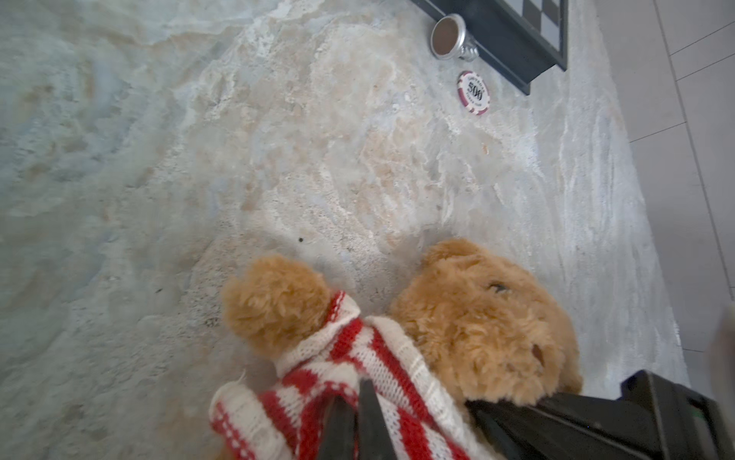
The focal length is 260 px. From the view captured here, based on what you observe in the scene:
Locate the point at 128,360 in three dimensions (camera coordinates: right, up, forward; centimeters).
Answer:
(-10.6, -5.0, 12.0)

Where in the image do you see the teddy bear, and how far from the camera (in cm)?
[477, 326], 12.7 cm

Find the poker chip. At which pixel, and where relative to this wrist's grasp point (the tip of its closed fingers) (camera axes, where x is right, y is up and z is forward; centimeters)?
[472, 93], offset (11.3, 18.7, 15.1)

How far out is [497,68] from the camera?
0.269 m

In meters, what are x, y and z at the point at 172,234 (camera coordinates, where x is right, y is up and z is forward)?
(-0.095, 0.005, 0.133)

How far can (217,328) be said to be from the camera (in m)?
0.137

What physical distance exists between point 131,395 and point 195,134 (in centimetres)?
12.7

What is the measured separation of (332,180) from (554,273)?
25.8 cm

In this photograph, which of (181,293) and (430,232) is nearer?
(181,293)

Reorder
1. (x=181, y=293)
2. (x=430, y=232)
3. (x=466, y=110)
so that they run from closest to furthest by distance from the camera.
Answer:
(x=181, y=293) → (x=430, y=232) → (x=466, y=110)

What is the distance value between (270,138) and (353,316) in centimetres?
11.4

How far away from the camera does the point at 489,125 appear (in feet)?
0.838

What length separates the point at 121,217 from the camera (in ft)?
0.412

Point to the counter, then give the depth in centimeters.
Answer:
[278, 139], 16.3 centimeters

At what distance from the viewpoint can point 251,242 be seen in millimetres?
149

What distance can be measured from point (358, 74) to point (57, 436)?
0.824 feet

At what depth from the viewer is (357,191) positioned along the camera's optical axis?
0.600ft

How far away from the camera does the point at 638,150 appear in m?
0.437

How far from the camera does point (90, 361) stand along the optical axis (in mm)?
114

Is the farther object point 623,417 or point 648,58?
point 648,58
